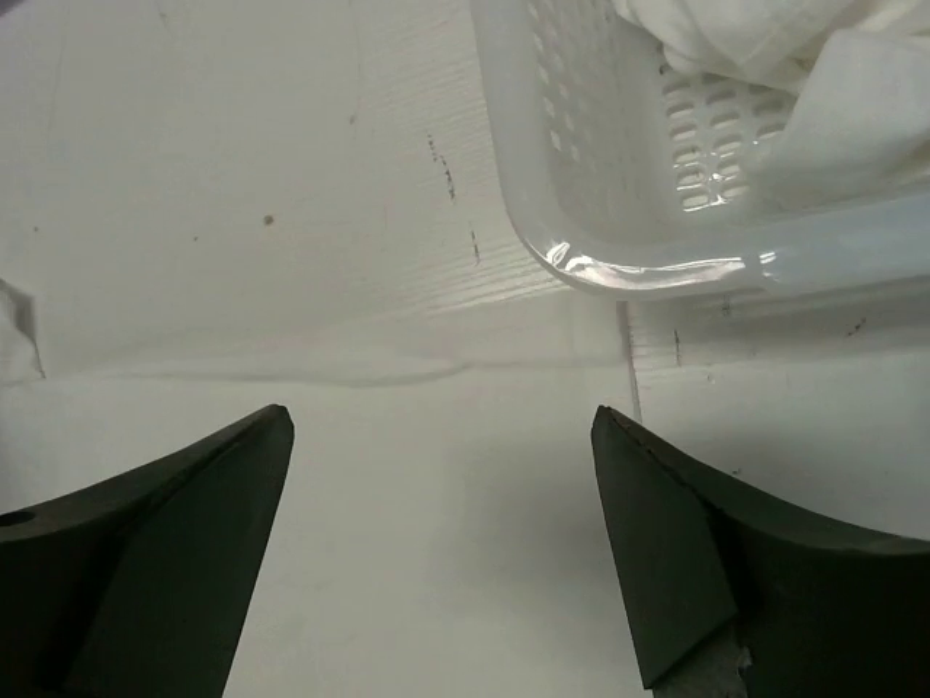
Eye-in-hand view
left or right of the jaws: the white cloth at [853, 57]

right

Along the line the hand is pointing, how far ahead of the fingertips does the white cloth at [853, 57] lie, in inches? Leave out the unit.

3.3

